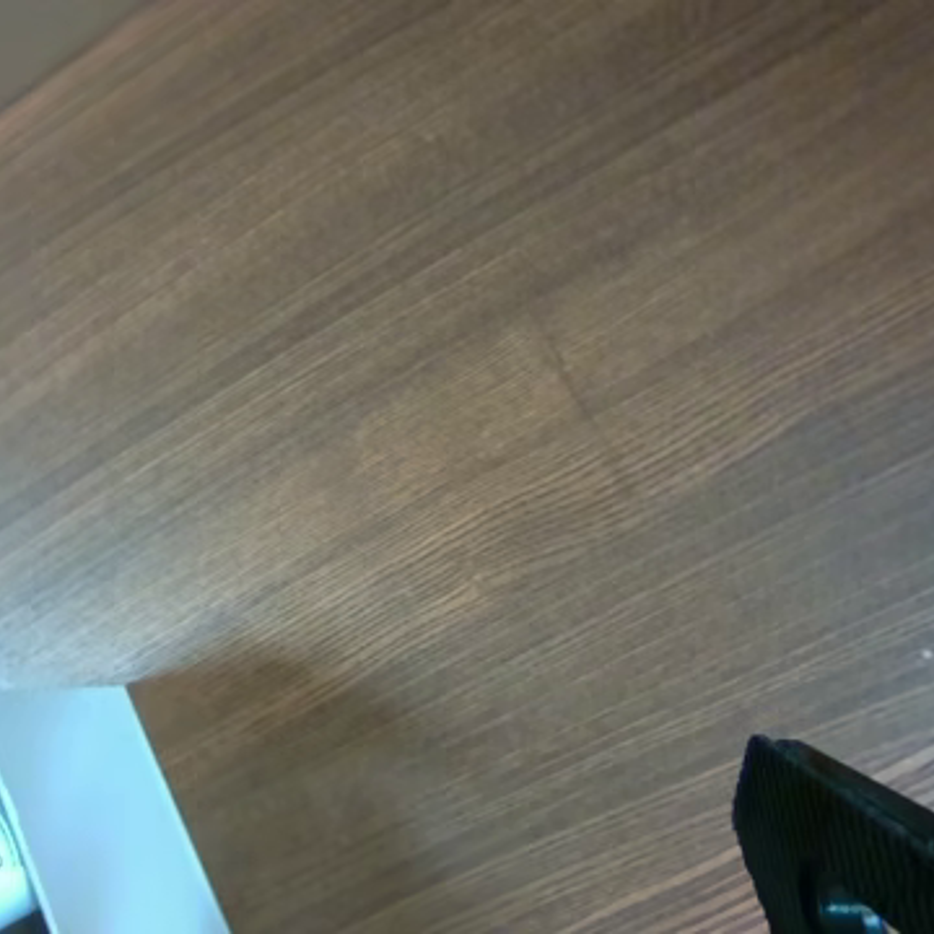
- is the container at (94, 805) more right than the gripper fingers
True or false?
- false
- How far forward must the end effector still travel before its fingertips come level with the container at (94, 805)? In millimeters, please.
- 161 millimeters
